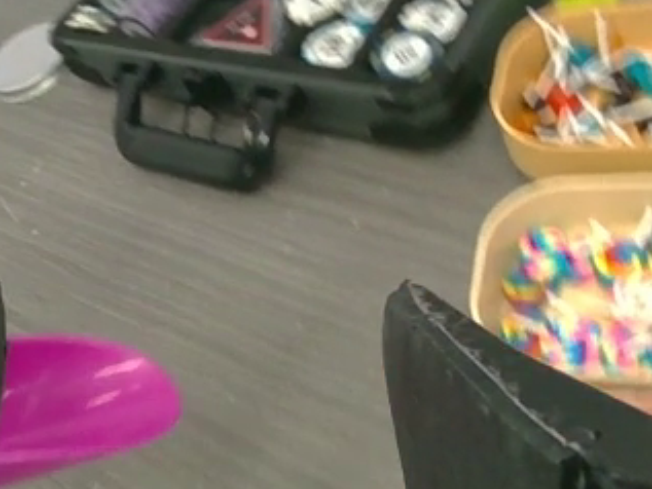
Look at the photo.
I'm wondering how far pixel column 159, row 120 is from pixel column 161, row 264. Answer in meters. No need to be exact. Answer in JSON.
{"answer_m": 0.12}

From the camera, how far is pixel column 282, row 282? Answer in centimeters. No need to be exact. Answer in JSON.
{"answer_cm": 51}

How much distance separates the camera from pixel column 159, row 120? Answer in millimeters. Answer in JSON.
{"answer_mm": 606}

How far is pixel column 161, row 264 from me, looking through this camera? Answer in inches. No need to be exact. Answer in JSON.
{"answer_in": 22}

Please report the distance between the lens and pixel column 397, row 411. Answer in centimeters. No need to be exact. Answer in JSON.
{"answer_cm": 14}

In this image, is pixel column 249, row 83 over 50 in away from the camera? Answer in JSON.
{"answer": false}

